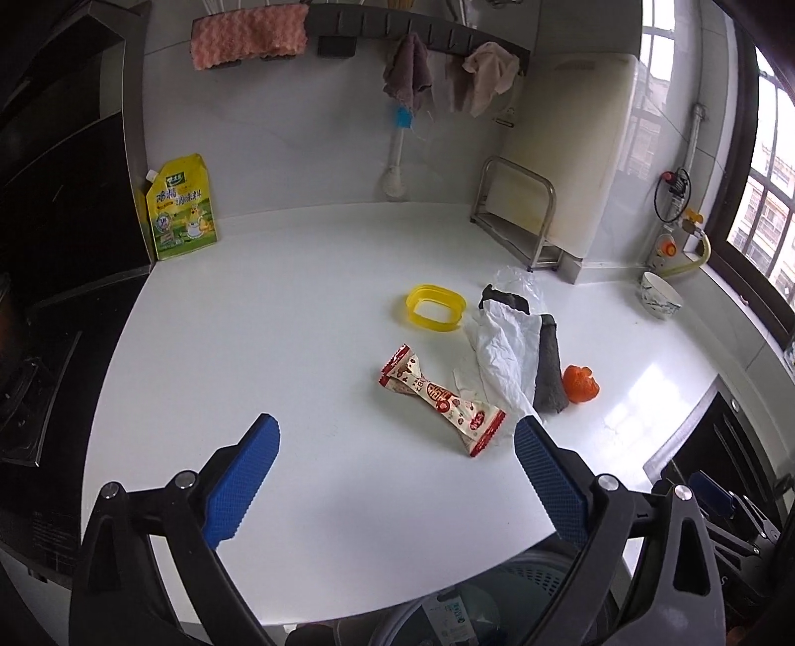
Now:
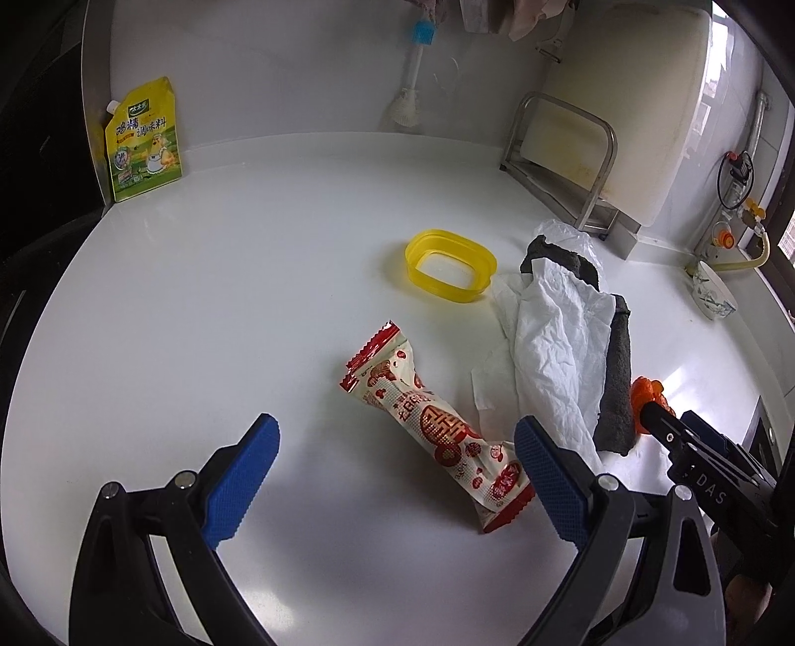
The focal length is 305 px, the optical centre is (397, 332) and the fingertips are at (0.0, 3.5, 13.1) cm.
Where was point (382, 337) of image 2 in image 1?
[400, 353]
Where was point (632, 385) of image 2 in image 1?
[563, 370]
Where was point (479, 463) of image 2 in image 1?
[460, 410]
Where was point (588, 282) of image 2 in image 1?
[521, 310]
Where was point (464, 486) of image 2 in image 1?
[453, 422]
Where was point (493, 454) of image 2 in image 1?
[467, 405]
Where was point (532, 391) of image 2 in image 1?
[488, 375]
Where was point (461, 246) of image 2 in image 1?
[442, 294]
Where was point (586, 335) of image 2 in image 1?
[523, 342]
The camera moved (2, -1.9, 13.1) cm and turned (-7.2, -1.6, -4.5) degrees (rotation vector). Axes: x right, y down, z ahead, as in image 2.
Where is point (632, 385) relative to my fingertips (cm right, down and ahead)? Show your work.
Match in image 1: (563, 370)
Lens distortion: too large to triangulate
Estimated depth ≈ 17.9 cm
Right of the camera ≈ 17.8 cm
Down from the camera ≈ 4.0 cm
Offset = (right, down, depth) - fingertips = (17.8, 4.0, 17.9) - (0.0, 3.5, 13.1) = (17.8, 0.5, 4.8) cm
Between the fingers? no
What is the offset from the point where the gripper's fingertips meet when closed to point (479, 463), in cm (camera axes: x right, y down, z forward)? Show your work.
Match in image 1: (460, 410)
Lens distortion: small
Corrected for the turn = (460, 410) rotated by (7.2, 1.6, 4.5) degrees = (463, 375)
Shift in y = 375 - 463 = -88 px
Pixels from centre = 375 - 332 = 43 px
Depth = (focal length * move down - pixels from centre * move ahead) / shift = (305 * (-1.9) - 43 * 13.1) / (-88) = (-579.5 - 563.3) / (-88) = -1142.8 / (-88) = 13.0 cm
Right of the camera ≈ 3.8 cm
Down from the camera ≈ 6.1 cm
Offset = (right, down, depth) - fingertips = (3.8, 6.1, 13.0) - (0.0, 3.5, 13.1) = (3.8, 2.6, -0.1) cm
Between the fingers? no
